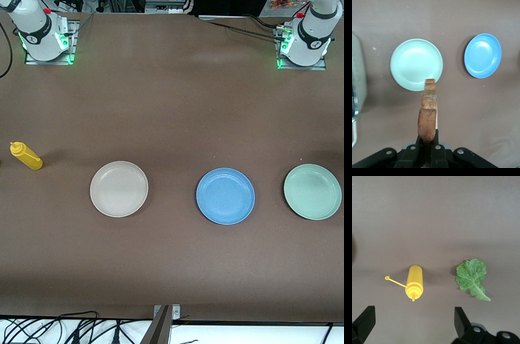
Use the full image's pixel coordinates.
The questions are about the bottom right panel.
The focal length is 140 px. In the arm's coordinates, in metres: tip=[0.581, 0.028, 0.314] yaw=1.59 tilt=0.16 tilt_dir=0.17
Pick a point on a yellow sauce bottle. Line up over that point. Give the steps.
Yellow sauce bottle: pixel (414, 286)
Spot straight below the gripper: (418, 253)
Offset right in the picture ≈ -0.009 m
Offset up in the picture ≈ -0.053 m
Picture right, in the arm's axes = (cos(yaw), sin(yaw)) = (cos(1.59), sin(1.59)) = (-0.019, 1.000)
Picture up, in the arm's axes = (-sin(yaw), cos(yaw)) = (-1.000, -0.019)
Move = offset right · picture right + offset up · picture up = -0.009 · (-0.019, 1.000) + (-0.053) · (-1.000, -0.019) = (0.053, -0.008) m
Target = tip + move = (0.581, 0.028) + (0.053, -0.008) = (0.634, 0.020) m
Length of the move = √(0.053² + (-0.008)²) = 0.054 m
Lined up already (within 0.02 m)? 0.054 ≥ 0.02, so no
